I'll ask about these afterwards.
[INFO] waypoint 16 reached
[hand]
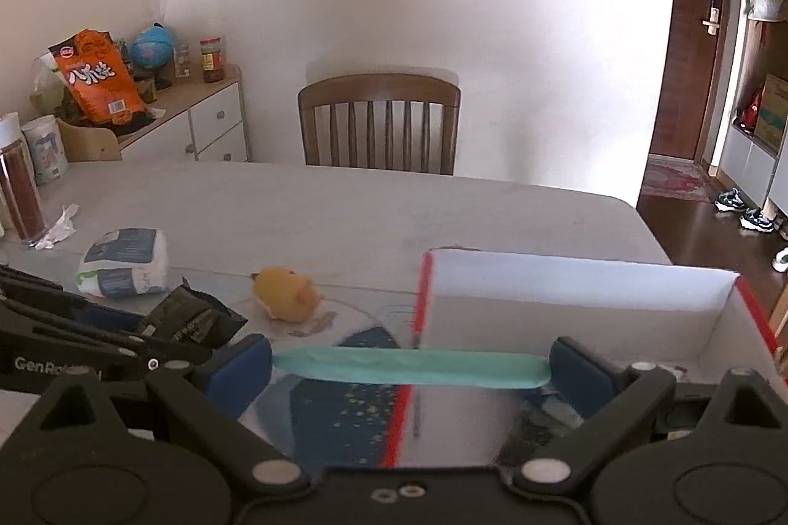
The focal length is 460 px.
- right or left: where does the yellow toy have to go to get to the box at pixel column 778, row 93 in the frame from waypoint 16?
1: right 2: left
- 1
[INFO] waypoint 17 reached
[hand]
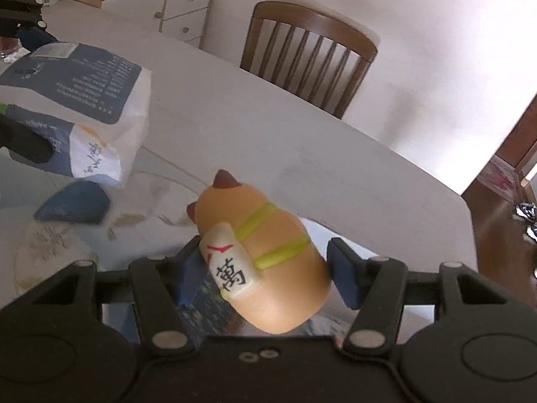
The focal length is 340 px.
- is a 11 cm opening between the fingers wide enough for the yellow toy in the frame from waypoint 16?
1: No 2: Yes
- 2
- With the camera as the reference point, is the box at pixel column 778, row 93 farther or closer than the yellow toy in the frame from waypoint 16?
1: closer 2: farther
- 2
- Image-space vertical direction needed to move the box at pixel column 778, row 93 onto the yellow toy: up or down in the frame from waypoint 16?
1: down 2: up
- 1
